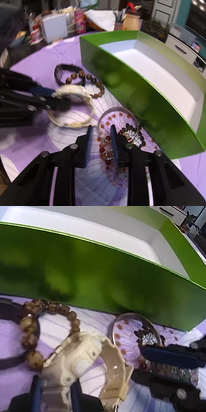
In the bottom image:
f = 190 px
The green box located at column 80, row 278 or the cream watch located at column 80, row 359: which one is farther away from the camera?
the green box
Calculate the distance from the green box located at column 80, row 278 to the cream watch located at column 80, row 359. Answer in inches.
approx. 2.8 in
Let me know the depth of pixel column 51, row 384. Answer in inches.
approx. 4.0 in
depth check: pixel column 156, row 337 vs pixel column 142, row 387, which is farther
pixel column 156, row 337
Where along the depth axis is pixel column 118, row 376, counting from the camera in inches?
approx. 5.7 in
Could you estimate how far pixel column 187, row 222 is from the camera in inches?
approx. 89.9 in
